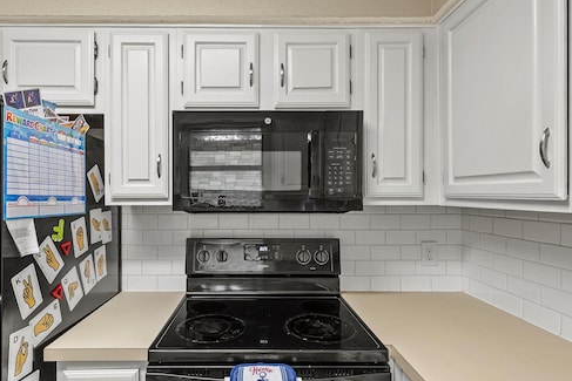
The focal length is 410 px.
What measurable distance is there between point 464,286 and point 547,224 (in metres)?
0.67

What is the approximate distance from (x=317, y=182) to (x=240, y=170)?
1.01 feet

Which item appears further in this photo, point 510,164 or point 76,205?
point 76,205

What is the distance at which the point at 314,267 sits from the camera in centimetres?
196

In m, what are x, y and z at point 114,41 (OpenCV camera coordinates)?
(-0.71, -0.62, 1.65)

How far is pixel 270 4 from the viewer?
1805 mm

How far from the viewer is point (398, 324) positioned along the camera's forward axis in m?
1.59

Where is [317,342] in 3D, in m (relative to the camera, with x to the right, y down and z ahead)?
(0.10, 0.51, 1.39)

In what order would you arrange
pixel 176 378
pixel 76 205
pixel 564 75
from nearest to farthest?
pixel 564 75
pixel 176 378
pixel 76 205

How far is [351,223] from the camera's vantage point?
2.06m

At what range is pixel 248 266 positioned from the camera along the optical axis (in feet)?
6.34

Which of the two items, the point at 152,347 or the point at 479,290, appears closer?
the point at 152,347

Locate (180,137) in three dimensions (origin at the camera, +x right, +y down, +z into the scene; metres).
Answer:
(-0.42, -0.21, 1.59)

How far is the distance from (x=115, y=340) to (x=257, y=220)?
0.88 metres

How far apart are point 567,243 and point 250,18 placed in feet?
4.68

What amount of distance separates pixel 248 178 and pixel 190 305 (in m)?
0.64

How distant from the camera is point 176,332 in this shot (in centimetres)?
144

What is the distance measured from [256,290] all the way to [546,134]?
1299mm

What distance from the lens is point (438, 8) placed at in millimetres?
1821

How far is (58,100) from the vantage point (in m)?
1.62

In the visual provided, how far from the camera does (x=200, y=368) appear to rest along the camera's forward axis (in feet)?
4.19

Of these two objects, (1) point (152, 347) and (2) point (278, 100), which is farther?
(2) point (278, 100)

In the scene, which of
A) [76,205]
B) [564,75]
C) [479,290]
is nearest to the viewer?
[564,75]
